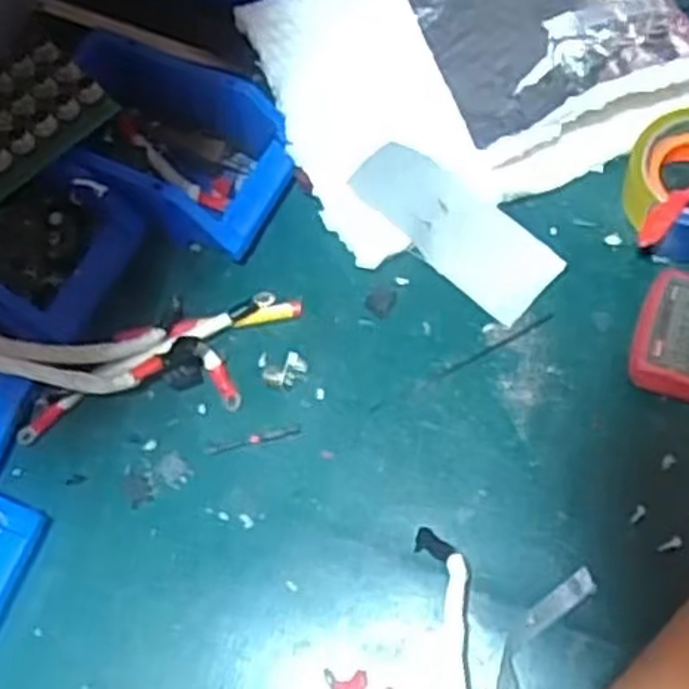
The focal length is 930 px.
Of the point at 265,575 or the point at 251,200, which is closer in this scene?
the point at 265,575

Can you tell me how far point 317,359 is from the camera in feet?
2.257

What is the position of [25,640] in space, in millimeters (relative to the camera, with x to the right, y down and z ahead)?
(-212, 198, 631)

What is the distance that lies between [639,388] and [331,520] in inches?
9.53

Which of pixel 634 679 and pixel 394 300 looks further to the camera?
pixel 394 300

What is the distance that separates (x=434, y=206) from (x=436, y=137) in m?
0.053

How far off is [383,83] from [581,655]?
440 mm

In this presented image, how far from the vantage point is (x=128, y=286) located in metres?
0.698

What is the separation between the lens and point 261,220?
0.713 meters

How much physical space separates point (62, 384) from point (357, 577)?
0.242 metres

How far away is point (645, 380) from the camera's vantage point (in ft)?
2.078

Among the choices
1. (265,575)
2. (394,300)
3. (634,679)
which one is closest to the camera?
(634,679)

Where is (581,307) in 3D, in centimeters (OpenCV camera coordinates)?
(17.9, -2.8, 69.0)

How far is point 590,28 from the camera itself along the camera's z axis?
668 millimetres

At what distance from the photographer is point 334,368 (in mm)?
686

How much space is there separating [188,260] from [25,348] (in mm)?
138

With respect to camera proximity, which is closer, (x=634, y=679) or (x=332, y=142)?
(x=634, y=679)

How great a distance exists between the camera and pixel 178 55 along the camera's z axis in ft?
2.327

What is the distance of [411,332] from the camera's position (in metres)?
0.694

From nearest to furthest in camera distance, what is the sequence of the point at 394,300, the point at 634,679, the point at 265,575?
the point at 634,679 < the point at 265,575 < the point at 394,300

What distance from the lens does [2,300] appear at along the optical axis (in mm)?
650

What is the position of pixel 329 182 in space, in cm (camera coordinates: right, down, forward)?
(-1.1, -12.0, 68.9)

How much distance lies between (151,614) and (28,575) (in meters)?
0.090
